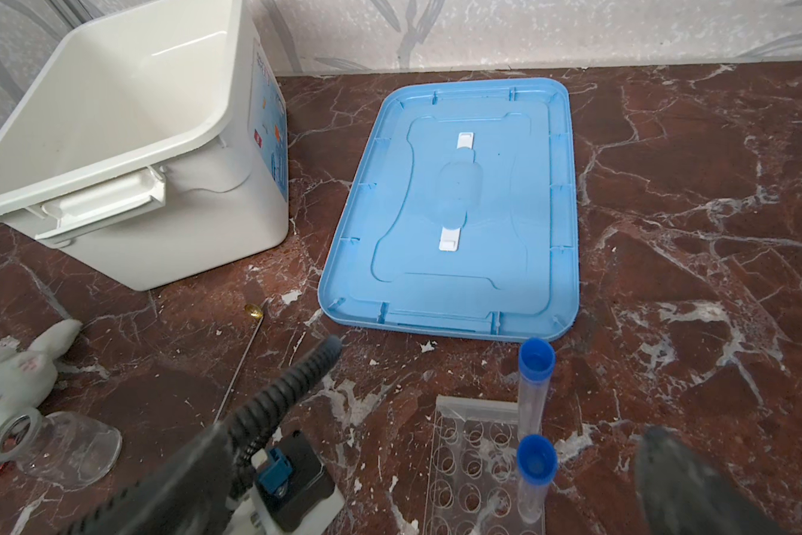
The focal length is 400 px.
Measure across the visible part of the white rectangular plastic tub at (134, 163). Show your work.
Actual size ≈ 33.5 cm
Edge pixels: (75, 29), (158, 284)
Size in pixels = √((158 − 75)² + (284 − 29)²) = 268 px
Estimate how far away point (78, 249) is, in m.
0.386
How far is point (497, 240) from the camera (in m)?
0.408
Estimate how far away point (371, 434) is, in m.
0.329
